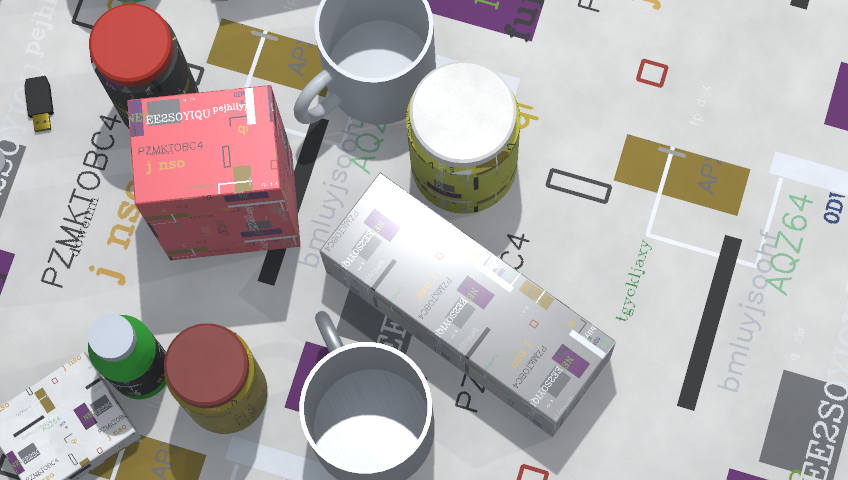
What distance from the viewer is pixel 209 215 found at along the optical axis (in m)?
1.403

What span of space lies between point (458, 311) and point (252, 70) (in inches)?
10.24

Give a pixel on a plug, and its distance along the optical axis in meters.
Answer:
(39,102), 1.538 meters

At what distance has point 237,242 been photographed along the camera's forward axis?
148.3 centimetres

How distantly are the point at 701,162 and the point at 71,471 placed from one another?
505 mm

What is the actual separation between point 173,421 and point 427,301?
20.9cm

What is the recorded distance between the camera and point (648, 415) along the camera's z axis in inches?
58.24

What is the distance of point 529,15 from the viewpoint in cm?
155.3

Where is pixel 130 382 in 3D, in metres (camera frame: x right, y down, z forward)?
(-0.201, 0.098, 1.424)

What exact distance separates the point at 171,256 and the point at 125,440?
138 mm

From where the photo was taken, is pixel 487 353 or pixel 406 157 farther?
pixel 406 157

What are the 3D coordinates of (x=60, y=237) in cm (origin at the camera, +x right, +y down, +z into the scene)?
(-26.6, -0.2, 152.1)

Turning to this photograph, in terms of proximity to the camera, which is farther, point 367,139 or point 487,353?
point 367,139

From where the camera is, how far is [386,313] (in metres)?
1.489

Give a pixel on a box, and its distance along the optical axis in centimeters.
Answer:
(214, 172), 136.0 centimeters

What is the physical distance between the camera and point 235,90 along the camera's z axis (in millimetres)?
1373

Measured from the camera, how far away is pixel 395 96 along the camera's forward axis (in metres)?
1.477

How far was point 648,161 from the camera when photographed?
4.999ft
